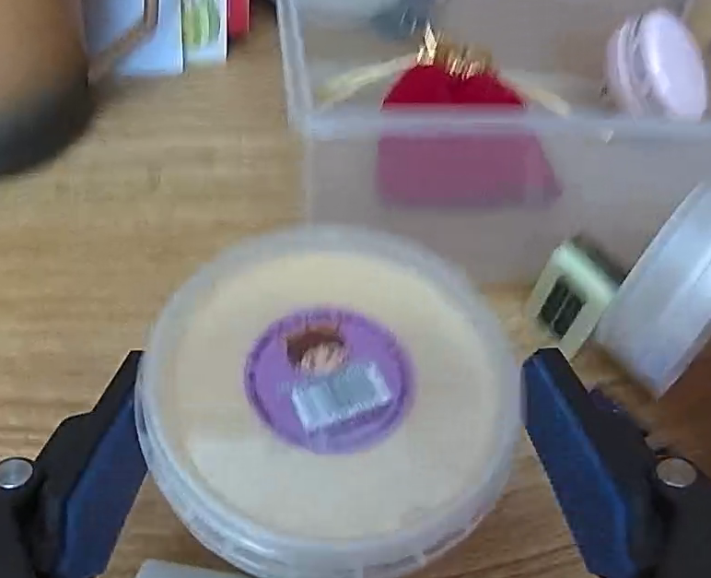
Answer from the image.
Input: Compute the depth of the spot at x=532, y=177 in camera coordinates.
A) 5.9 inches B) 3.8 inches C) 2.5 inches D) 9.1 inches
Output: A) 5.9 inches
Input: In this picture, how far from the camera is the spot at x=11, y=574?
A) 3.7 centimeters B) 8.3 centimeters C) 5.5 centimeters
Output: C) 5.5 centimeters
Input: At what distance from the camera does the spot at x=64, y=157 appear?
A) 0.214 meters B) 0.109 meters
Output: A) 0.214 meters
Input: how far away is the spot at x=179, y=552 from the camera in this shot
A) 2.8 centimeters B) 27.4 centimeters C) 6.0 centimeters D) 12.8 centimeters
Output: D) 12.8 centimeters
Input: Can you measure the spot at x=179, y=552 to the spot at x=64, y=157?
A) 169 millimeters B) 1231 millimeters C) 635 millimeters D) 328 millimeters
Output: A) 169 millimeters
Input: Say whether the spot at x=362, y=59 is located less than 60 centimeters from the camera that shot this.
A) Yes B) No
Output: A) Yes
